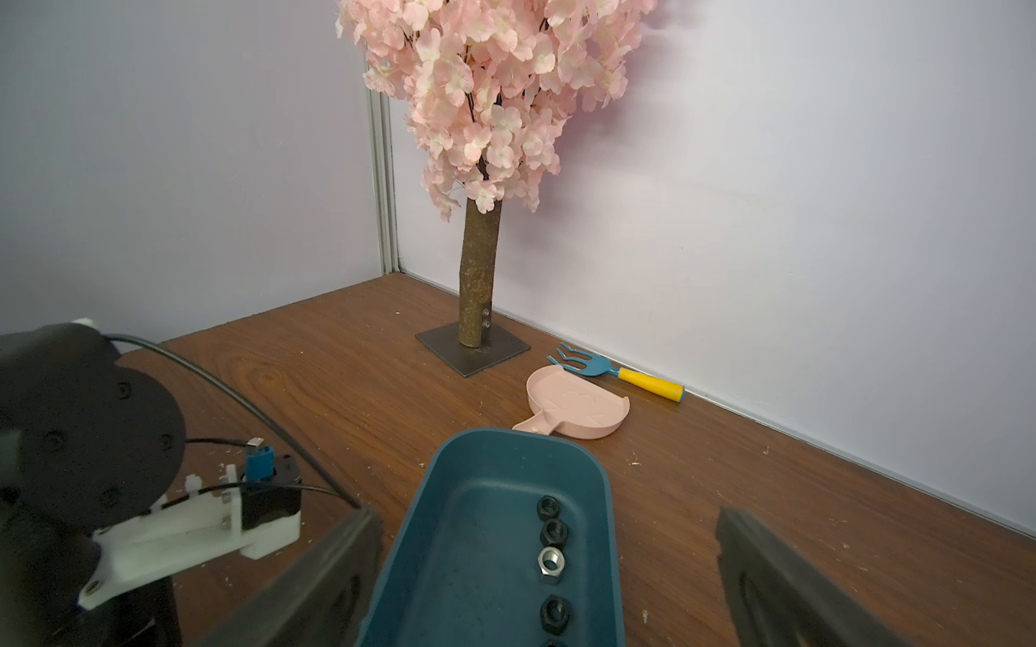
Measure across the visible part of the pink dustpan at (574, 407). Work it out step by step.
Actual span ≈ 14.1 cm
Opposite edges: (528, 394), (621, 422)
Apparent span = √((621 - 528)² + (422 - 394)²) = 97 px
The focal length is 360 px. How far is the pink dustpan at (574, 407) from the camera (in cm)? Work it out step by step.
Distance = focal length × actual span / apparent span = 360 × 14.1 / 97 = 52.3 cm
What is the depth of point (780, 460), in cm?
50.2
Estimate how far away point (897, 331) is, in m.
0.453
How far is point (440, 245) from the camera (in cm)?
83.2
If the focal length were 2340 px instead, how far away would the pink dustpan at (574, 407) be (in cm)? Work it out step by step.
Distance = focal length × actual span / apparent span = 2340 × 14.1 / 97 = 340.1 cm
